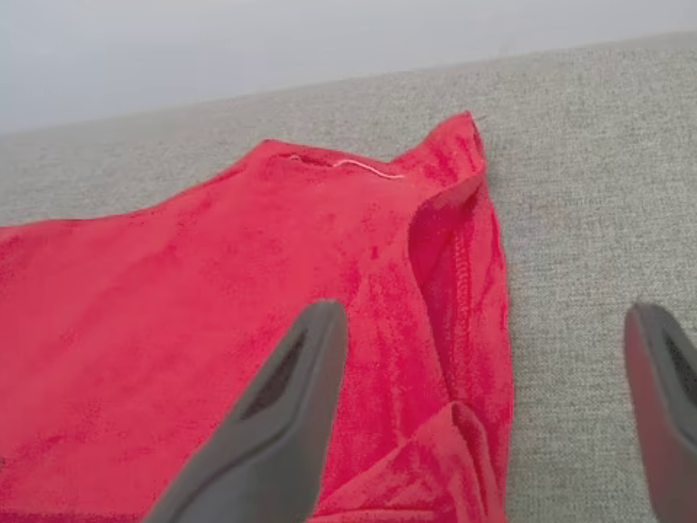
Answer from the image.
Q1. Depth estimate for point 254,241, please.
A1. 10.5 in.

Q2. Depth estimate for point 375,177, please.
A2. 10.4 in.

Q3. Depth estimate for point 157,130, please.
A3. 14.4 in.

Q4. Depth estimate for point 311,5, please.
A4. 20.1 in.

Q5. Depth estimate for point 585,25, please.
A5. 18.9 in.

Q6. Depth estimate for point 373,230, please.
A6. 9.6 in.

